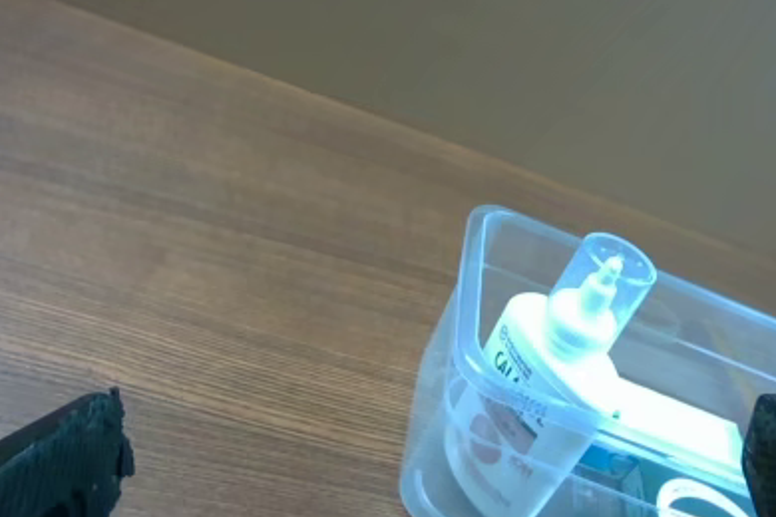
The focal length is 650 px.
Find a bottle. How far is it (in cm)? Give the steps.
Position in the image: (514, 452)
Edge pixels: (477, 505), (625, 242)
Apparent size = sqrt((625 - 477)^2 + (505 - 242)^2) = 302 px
Actual size ≈ 12.1 cm
Distance = focal length * actual size / apparent size = 650 * 12.1 / 302 = 26.0 cm
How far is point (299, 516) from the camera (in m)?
0.259
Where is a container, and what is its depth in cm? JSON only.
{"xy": [705, 352], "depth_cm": 36.4}
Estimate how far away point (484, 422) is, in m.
0.236
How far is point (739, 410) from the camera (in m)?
0.380
